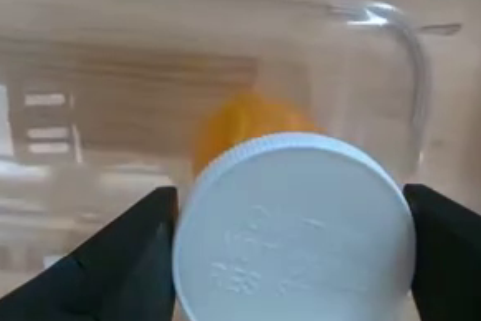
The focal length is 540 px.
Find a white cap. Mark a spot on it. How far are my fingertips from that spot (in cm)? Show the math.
Where the fingertips would meet: at (298, 208), depth ≈ 10.9 cm
White cap: at (293, 252), depth ≈ 9.2 cm
Ahead = object depth - fingertip depth = 9.2 - 10.9 = -1.7 cm
Right of the fingertips ≈ -0.2 cm
Down from the fingertips ≈ 0.5 cm
Total distance = sqrt(ahead^2 + right^2 + down^2) = sqrt((-1.7)^2 + (-0.2)^2 + 0.5^2) = 1.8 cm
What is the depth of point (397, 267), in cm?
9.4
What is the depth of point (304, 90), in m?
0.179
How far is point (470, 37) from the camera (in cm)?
18.4
